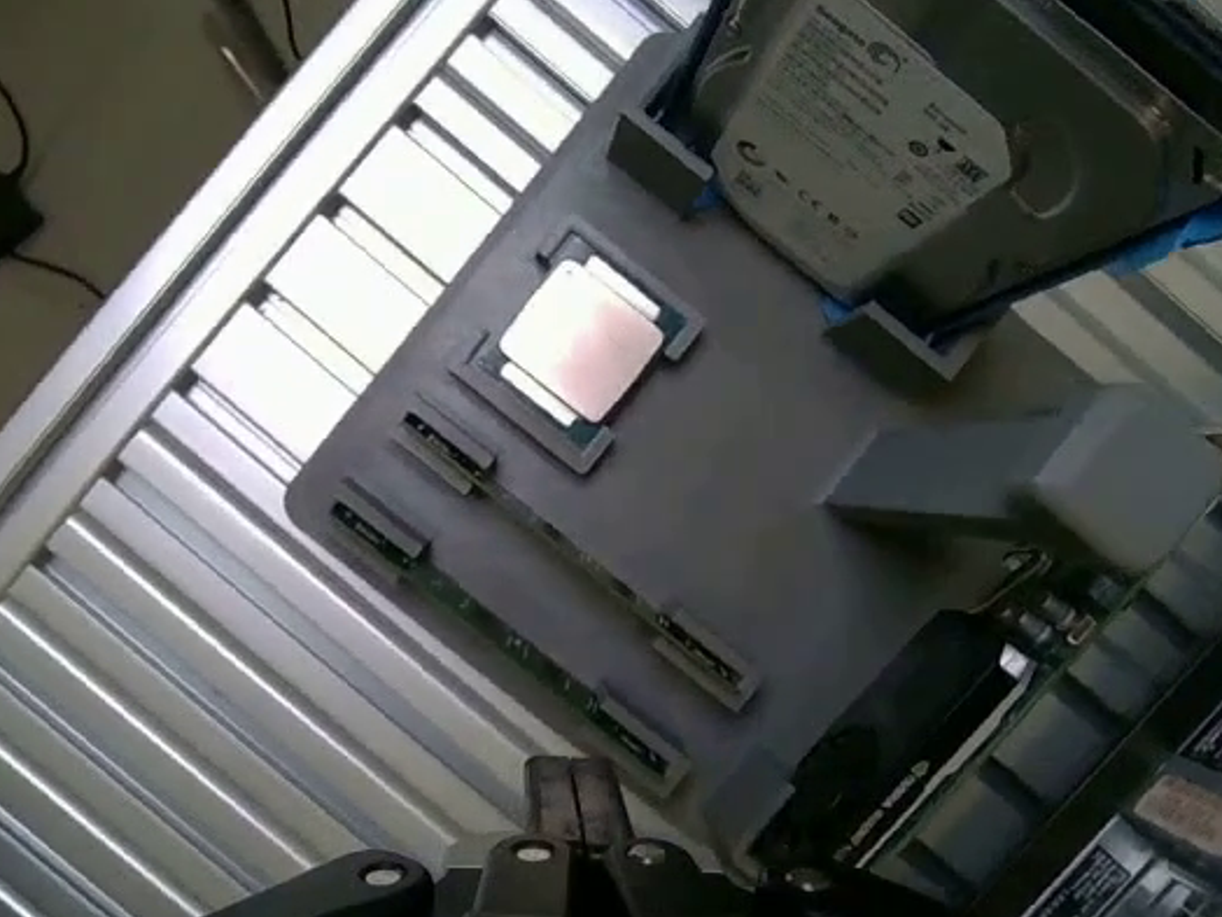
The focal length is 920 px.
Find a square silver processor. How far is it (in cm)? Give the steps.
Pixel: (581, 339)
Edge pixels: (532, 299), (634, 381)
Apparent span = √((634 − 532)² + (381 − 299)²) = 131 px
Physical span ≈ 4.2 cm
Depth = focal length × physical span ÷ apparent span = 920 × 4.2 ÷ 131 = 29.5 cm
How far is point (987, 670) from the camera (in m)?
0.238
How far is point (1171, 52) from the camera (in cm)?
15.8
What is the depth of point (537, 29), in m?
0.316
